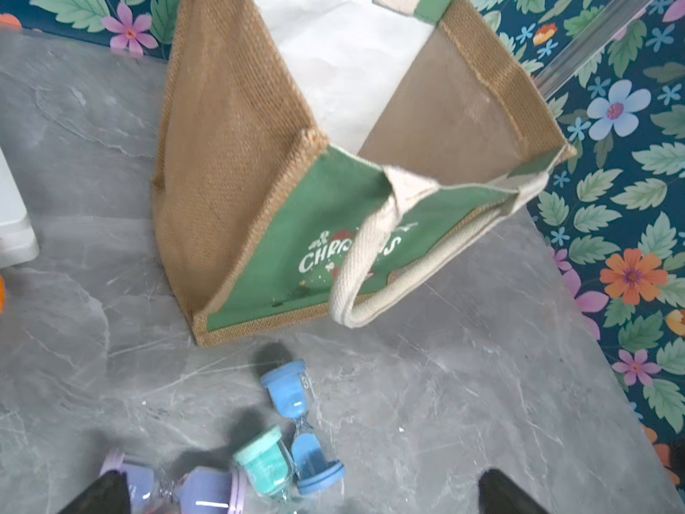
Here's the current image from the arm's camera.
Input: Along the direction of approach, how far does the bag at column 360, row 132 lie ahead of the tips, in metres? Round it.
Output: Approx. 0.39 metres.
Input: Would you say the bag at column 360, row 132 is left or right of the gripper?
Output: Right.
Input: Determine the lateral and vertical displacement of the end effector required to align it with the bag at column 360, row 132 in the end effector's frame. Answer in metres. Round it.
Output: Right 0.06 metres and up 0.05 metres.
